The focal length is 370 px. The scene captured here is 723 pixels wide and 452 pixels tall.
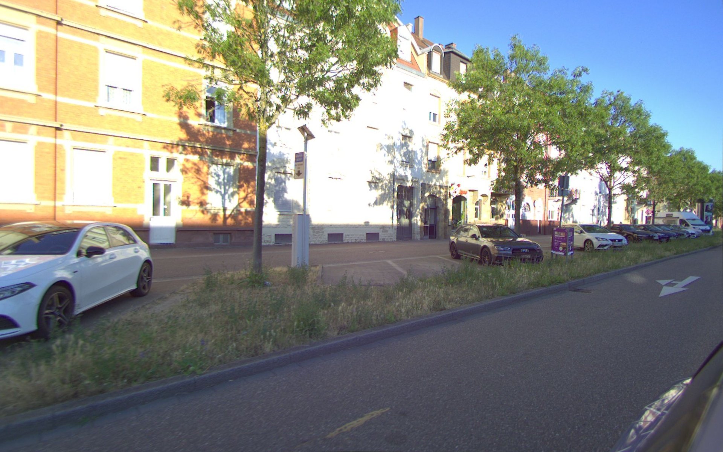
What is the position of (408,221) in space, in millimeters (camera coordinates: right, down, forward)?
(3512, -8, 25229)

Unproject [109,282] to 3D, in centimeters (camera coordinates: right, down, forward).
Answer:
(-392, 93, 591)

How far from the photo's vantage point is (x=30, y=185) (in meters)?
12.5

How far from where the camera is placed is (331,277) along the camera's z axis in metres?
9.79

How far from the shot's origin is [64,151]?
13.1 metres

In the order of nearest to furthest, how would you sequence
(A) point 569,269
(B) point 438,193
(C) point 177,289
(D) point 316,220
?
(C) point 177,289 < (A) point 569,269 < (D) point 316,220 < (B) point 438,193

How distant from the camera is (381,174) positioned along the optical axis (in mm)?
22940

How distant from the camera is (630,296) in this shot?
784cm

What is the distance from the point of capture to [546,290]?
323 inches

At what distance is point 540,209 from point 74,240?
39.8 meters

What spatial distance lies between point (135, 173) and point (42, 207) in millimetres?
3069

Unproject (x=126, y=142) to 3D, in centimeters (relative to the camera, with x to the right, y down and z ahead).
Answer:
(-884, -293, 1434)

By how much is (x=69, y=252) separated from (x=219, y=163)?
12275mm

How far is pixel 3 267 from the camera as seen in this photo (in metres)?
4.40

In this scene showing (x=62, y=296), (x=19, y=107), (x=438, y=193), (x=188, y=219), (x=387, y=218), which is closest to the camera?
(x=62, y=296)

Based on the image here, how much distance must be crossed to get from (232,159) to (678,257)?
67.4ft

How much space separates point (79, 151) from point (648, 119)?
3181 centimetres

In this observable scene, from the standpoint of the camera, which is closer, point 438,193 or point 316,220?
point 316,220

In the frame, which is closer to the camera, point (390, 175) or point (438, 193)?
point (390, 175)

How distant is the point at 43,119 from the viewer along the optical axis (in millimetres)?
12551

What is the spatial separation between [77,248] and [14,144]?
10.4 m

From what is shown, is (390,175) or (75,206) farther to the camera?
(390,175)

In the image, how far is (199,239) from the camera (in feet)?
53.2
